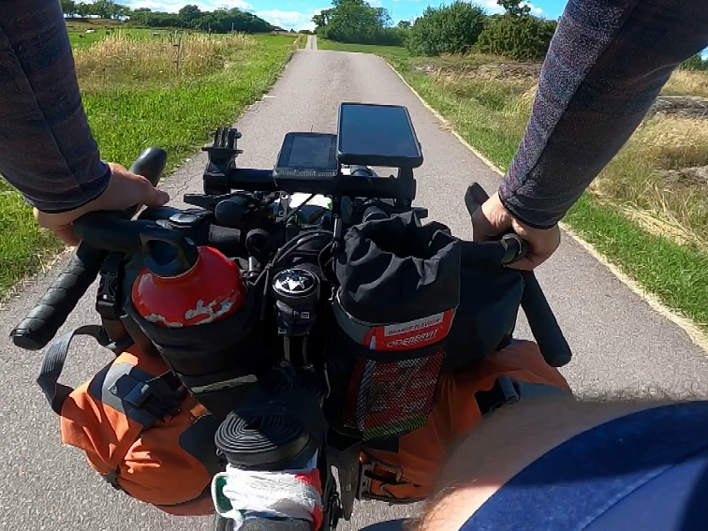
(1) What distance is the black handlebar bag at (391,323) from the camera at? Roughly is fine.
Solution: The z-distance from the camera to the black handlebar bag at (391,323) is 55 centimeters.
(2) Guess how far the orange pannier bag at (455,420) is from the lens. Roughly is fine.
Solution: The orange pannier bag at (455,420) appears at a camera distance of 70 centimeters.
